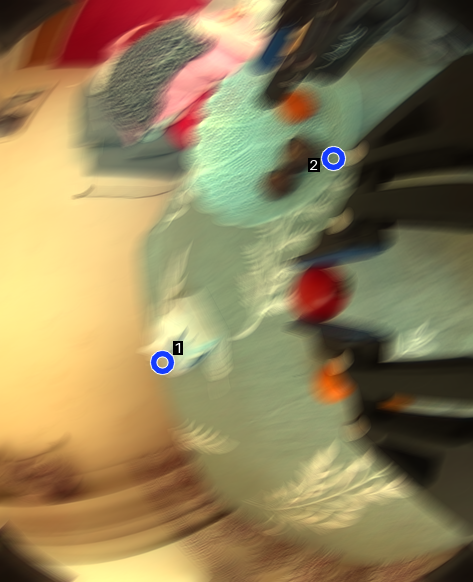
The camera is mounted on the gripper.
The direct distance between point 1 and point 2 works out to 49.8 cm.
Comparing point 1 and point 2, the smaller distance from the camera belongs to point 2.
